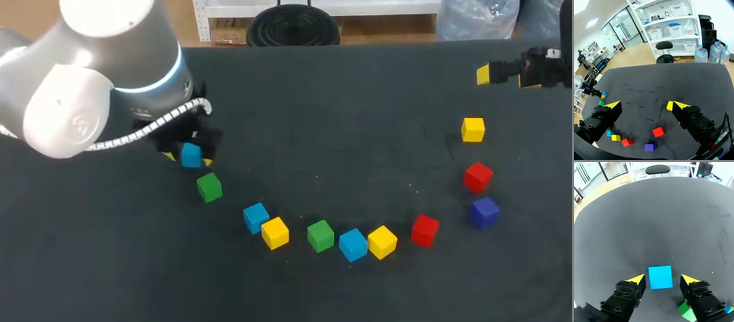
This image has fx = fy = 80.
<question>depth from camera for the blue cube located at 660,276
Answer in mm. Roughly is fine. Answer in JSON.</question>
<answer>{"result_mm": 93}</answer>
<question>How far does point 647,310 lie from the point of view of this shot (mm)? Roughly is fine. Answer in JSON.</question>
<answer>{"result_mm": 100}</answer>
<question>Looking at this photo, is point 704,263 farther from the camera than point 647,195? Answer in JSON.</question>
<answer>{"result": false}</answer>
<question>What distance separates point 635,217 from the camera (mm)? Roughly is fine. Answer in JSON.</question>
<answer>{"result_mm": 163}</answer>
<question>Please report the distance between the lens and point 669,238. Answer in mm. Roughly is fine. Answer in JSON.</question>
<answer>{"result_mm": 139}</answer>
